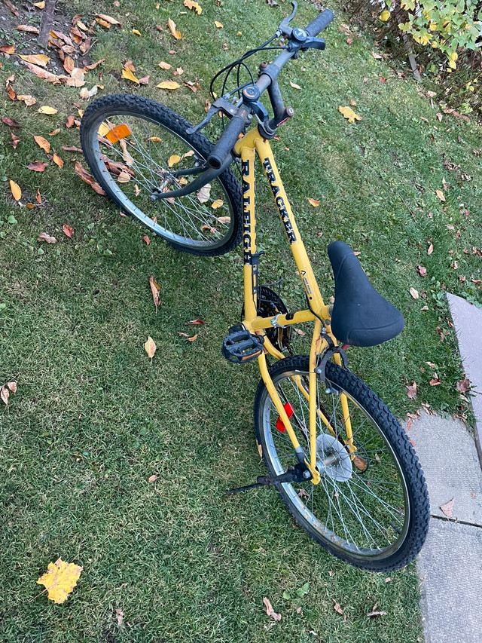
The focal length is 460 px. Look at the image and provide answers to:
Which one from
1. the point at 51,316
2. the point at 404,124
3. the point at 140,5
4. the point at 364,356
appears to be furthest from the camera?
the point at 404,124

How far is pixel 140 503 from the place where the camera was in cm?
232

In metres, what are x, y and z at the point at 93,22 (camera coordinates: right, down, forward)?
(-1.27, -2.57, 3.98)

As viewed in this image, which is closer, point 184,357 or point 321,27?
point 321,27

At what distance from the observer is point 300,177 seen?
408 cm

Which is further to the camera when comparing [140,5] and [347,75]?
[347,75]

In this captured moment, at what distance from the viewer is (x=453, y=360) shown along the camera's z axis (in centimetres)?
361

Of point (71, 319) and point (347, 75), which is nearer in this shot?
point (71, 319)

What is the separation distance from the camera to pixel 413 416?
3.22m

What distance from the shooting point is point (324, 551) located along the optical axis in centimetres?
249

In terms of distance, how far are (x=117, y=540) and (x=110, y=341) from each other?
1.09m

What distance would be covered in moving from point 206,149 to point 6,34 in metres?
2.26

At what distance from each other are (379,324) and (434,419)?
6.38ft

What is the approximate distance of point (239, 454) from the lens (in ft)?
8.68

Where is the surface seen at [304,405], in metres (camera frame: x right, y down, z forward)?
(0.37, 0.48, 2.68)

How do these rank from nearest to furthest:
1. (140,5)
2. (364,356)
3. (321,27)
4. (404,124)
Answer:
1. (321,27)
2. (364,356)
3. (140,5)
4. (404,124)

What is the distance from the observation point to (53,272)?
9.26 ft

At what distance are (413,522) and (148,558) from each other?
1.23m

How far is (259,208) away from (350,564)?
100 inches

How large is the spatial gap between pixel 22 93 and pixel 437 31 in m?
5.26

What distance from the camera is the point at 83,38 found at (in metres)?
3.86

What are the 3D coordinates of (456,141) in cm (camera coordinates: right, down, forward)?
(260, -217, 558)

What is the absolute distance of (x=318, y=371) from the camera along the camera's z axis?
1988mm
